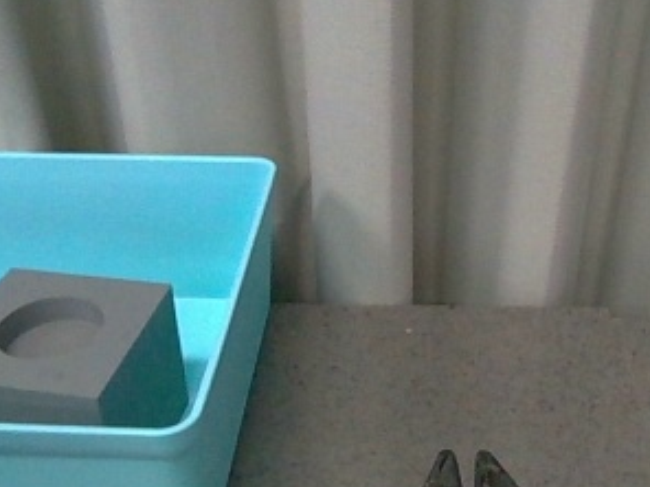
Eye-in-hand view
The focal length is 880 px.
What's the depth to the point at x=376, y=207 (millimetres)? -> 542
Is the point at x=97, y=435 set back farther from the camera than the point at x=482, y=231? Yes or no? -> no
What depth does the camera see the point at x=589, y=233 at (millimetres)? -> 577
